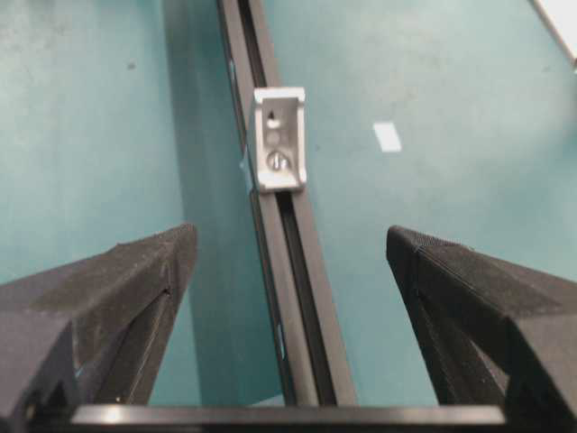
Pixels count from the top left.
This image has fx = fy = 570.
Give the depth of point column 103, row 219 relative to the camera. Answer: Its depth is about 24.0 cm.
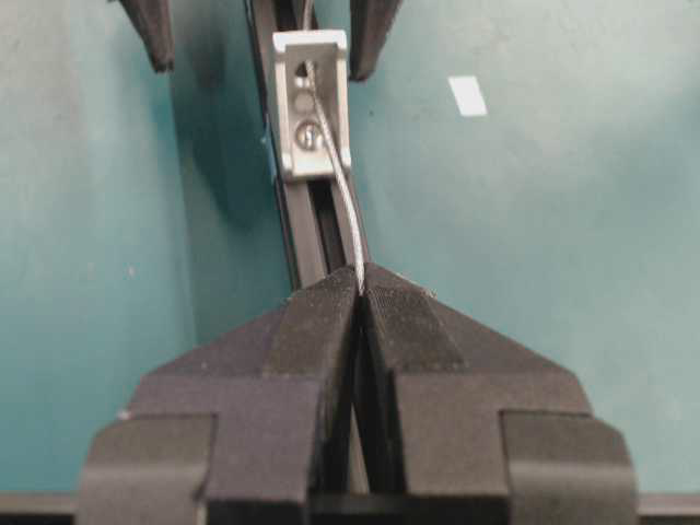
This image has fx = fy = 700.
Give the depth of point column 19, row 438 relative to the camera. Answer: Its depth is about 9.1 cm.
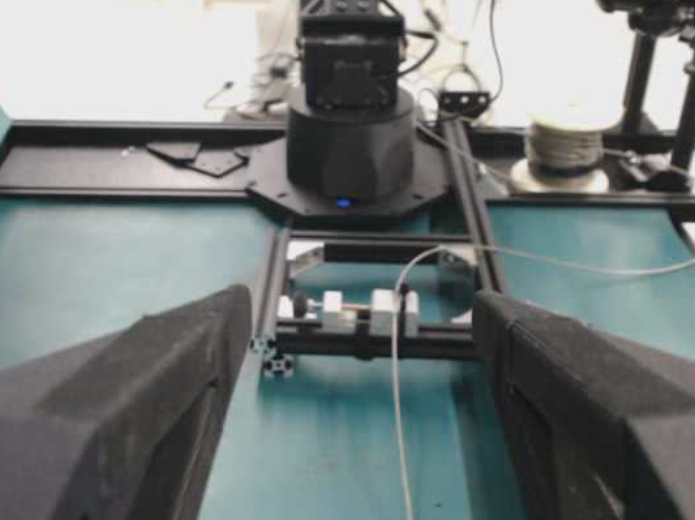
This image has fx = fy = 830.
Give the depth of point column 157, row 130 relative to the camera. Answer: Its depth is about 90.1 cm.
